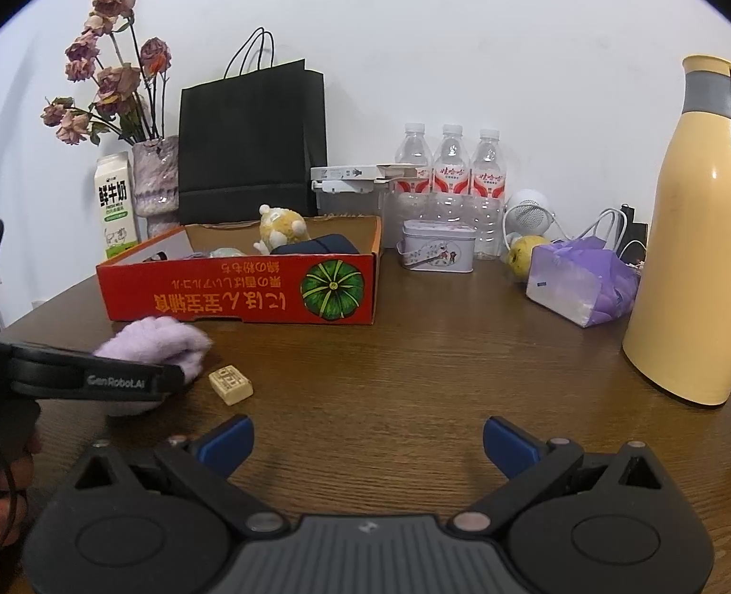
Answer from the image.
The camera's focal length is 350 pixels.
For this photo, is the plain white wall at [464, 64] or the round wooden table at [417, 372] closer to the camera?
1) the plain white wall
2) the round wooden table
2

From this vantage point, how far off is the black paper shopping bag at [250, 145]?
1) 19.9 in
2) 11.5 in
1

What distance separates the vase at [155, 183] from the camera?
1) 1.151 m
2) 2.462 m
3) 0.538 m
3

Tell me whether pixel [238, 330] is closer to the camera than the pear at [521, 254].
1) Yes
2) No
1

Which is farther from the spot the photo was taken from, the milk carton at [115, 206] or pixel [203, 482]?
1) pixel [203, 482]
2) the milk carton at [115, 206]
2

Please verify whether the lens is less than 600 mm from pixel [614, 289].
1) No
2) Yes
2

